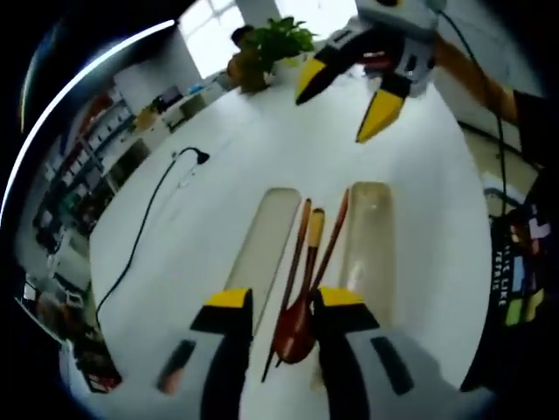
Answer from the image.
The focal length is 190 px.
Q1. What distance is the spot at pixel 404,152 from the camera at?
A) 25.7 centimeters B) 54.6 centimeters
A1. A

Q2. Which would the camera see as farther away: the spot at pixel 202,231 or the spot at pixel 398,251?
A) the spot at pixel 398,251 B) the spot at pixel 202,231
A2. B

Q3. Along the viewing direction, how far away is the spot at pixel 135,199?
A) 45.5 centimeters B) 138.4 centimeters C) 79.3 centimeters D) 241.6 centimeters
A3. A

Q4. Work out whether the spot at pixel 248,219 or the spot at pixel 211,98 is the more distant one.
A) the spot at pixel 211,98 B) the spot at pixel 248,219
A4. A

